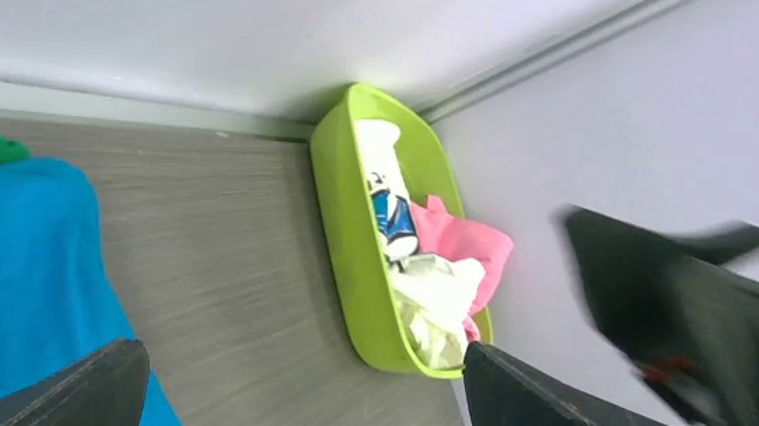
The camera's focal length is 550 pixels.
[INFO] the lime-green basket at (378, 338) lateral offset from the jaws: right: 7.1 cm
[INFO] fingers to the lime-green basket forward along the gripper's pointing direction: 24.4 cm
